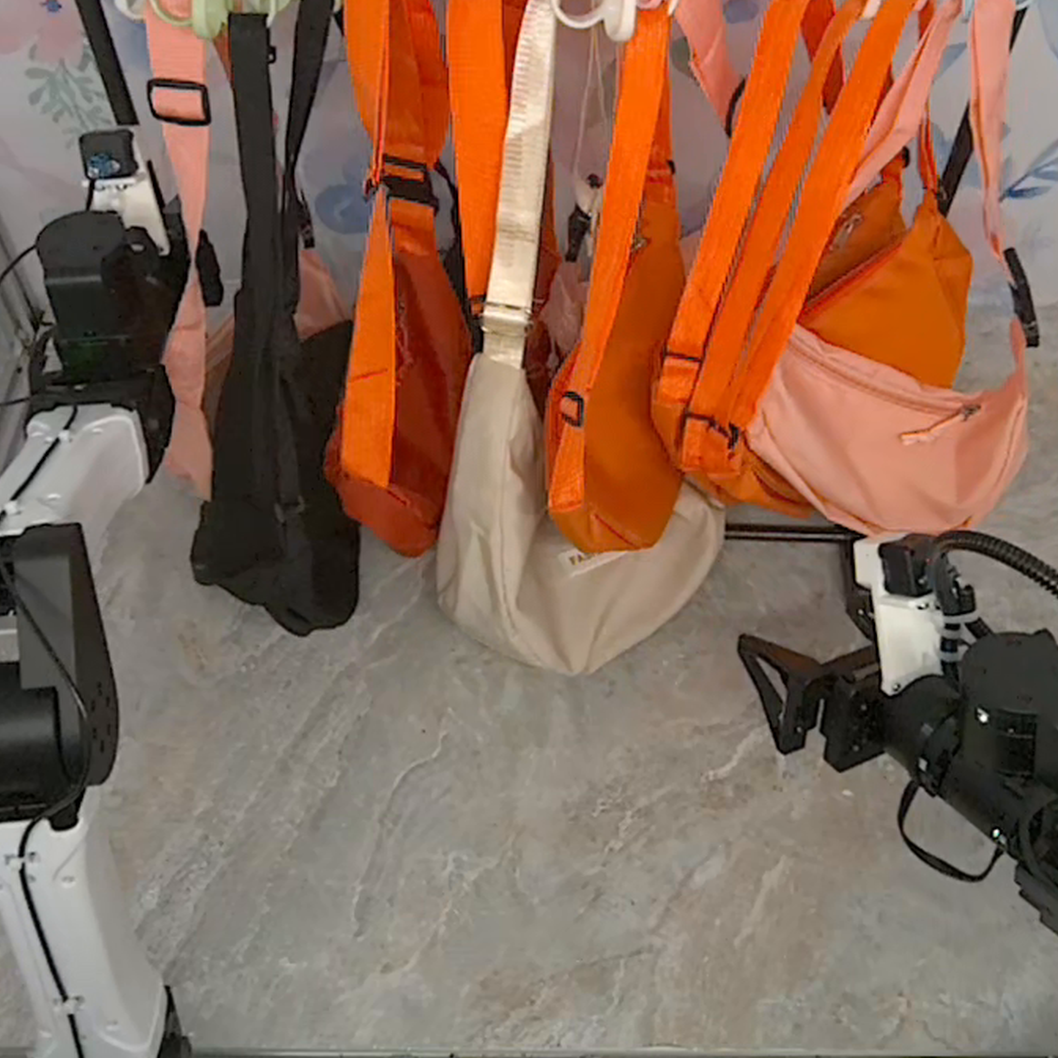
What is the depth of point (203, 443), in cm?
90.7
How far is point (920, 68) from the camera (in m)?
0.748
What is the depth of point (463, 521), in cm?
88.5
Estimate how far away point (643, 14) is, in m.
0.751
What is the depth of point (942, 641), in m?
0.684
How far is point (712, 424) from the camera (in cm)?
88.4
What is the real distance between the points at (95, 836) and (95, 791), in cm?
3.8
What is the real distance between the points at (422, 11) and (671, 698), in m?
0.563
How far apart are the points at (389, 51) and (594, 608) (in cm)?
47.4
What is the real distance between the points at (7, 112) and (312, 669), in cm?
58.3
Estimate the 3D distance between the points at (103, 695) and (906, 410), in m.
0.673
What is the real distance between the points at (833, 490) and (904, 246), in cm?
19.5
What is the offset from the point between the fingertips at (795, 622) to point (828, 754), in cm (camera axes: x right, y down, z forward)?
0.1, 6.9, -8.0
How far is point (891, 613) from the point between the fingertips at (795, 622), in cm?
11.3
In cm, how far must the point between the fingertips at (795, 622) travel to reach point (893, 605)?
11.7
